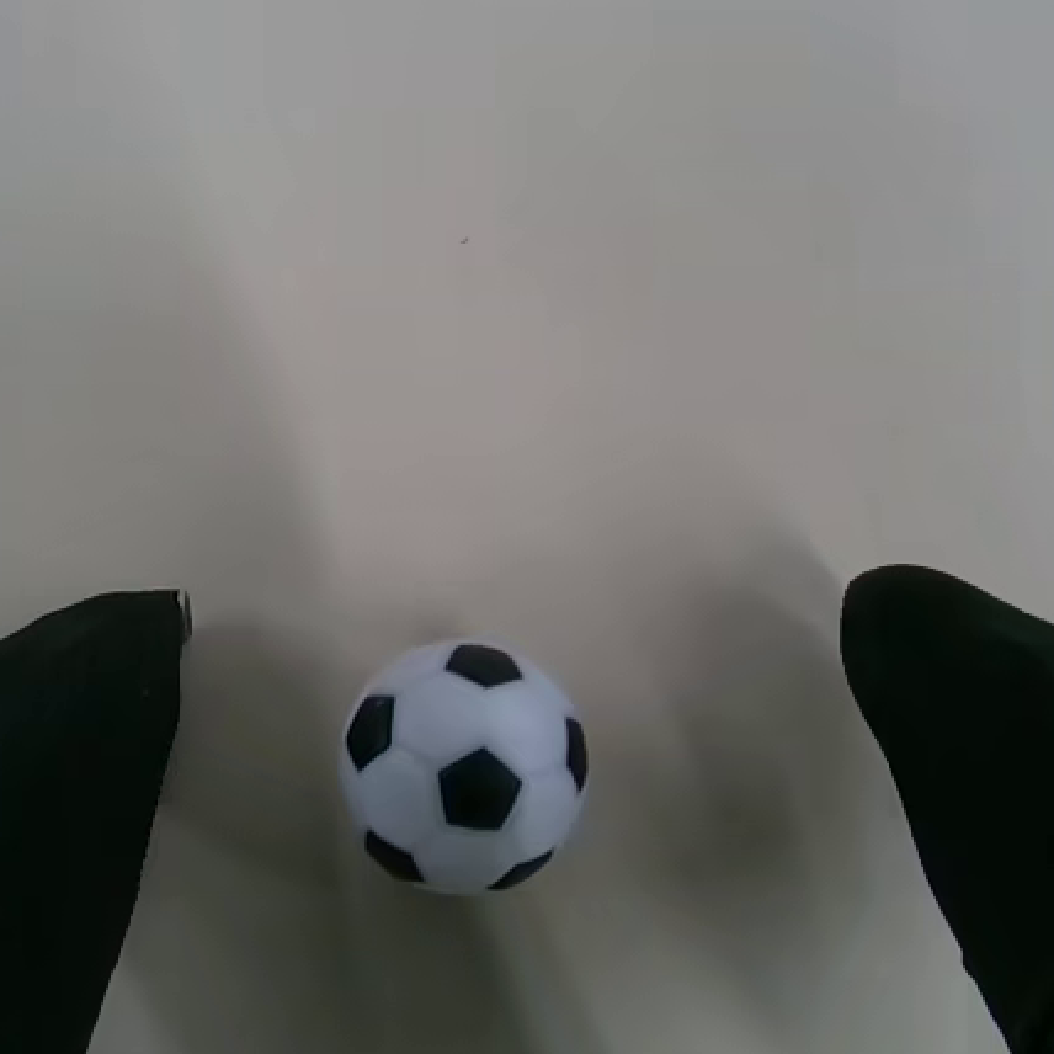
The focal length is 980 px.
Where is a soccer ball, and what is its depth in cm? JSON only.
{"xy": [464, 767], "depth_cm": 7.9}
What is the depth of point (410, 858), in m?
0.079
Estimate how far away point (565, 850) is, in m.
0.098
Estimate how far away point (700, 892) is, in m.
0.097
